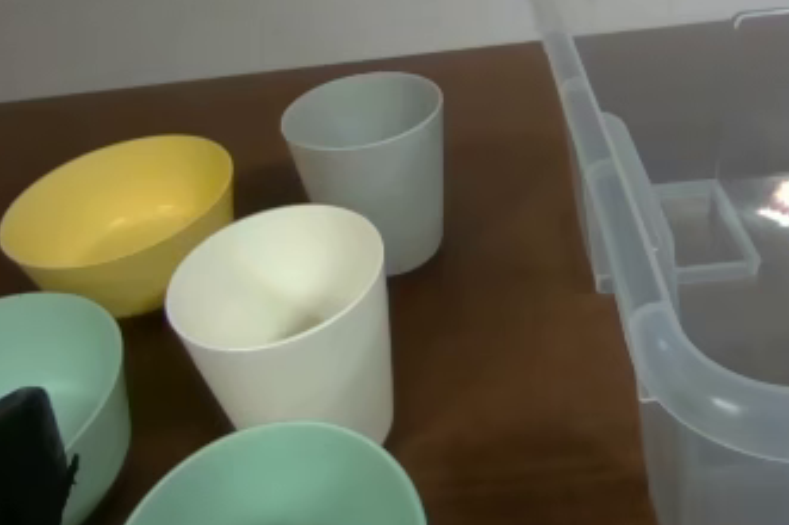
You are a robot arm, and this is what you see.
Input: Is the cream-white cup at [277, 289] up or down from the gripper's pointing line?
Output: down
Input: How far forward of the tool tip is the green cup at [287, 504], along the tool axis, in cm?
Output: 7.9
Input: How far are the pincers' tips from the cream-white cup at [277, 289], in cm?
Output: 22.5
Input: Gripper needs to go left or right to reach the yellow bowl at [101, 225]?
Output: left
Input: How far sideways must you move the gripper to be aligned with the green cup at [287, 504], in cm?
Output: left: 4.2
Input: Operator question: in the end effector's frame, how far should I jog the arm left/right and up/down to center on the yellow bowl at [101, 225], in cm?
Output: left: 19.6, down: 16.1
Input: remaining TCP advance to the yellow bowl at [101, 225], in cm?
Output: 30.9
